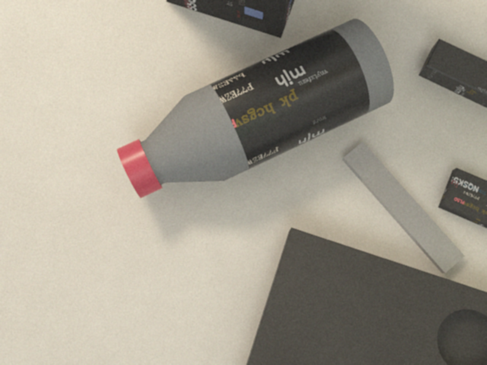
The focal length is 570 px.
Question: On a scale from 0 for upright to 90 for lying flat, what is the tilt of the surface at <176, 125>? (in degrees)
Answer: about 60 degrees

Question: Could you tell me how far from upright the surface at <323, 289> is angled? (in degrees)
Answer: about 90 degrees

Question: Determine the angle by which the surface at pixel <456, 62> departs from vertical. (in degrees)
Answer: about 90 degrees

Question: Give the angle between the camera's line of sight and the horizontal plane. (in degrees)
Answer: about 78 degrees

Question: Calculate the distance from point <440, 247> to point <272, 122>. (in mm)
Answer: about 123 millimetres

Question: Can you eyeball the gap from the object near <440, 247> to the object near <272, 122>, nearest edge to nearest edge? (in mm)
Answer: about 16 millimetres

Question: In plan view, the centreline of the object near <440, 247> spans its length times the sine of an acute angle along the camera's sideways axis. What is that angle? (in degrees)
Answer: about 39 degrees

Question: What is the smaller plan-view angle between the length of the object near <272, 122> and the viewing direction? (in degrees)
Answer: about 65 degrees

